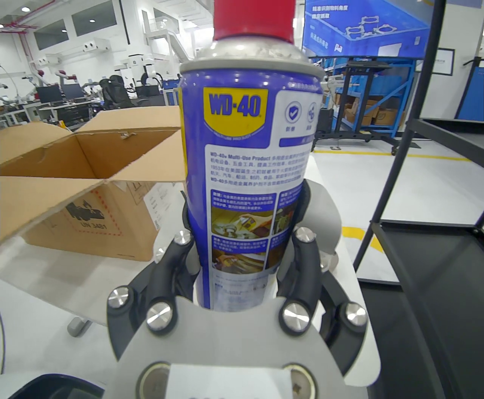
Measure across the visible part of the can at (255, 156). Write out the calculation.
Real span ~ 5.5 cm
Edges: (183, 156), (308, 156)
Apparent span = 308 - 183 = 125 px
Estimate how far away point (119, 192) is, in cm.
23.2
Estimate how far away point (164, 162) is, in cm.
23.8
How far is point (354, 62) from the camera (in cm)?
192.8
